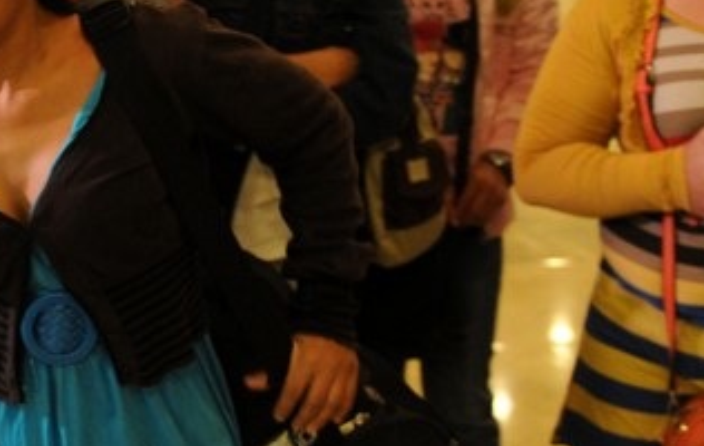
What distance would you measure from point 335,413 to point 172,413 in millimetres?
201

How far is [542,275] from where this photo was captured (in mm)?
5181

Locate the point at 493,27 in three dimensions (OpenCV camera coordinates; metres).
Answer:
(0.26, -0.36, 2.74)

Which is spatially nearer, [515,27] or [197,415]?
[197,415]

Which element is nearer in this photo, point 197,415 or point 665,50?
point 197,415

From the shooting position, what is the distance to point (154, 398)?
1.61m

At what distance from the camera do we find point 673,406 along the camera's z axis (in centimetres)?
211

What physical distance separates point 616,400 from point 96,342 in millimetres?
868

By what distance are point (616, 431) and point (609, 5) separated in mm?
598

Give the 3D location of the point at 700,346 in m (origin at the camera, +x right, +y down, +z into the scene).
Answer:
(0.47, 0.17, 2.07)

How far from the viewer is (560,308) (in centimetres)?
483

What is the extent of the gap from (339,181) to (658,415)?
0.67m

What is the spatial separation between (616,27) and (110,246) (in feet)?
2.83

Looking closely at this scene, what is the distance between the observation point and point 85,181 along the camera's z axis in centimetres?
150

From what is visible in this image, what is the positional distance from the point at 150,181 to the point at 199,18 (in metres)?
0.21

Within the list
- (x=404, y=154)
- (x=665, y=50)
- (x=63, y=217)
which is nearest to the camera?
(x=63, y=217)

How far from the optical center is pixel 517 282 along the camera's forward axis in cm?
509

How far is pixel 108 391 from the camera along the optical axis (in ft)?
5.23

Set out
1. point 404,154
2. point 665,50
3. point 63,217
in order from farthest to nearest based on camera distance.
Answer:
point 404,154
point 665,50
point 63,217

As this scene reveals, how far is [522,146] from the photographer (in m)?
2.18

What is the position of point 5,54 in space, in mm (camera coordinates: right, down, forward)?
(-366, -178, 1524)

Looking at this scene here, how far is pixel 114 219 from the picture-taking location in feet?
4.94
